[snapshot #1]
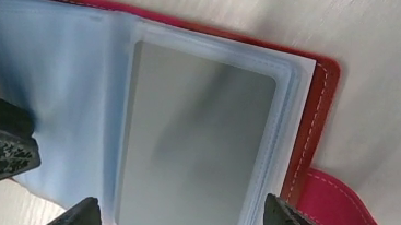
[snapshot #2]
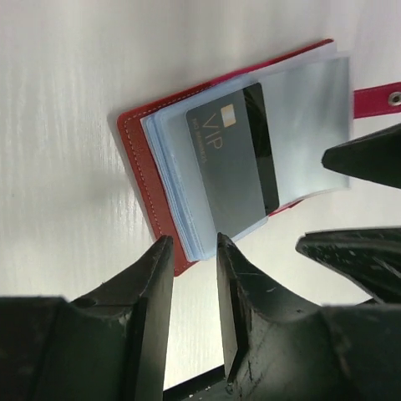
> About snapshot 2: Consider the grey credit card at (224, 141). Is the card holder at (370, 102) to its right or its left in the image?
right
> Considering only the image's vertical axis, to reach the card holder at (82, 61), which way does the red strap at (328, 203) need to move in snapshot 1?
up
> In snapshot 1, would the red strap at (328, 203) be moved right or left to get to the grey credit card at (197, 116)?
left
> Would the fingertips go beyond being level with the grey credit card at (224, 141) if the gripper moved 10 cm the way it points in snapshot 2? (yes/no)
Yes.
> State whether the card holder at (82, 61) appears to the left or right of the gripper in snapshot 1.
left
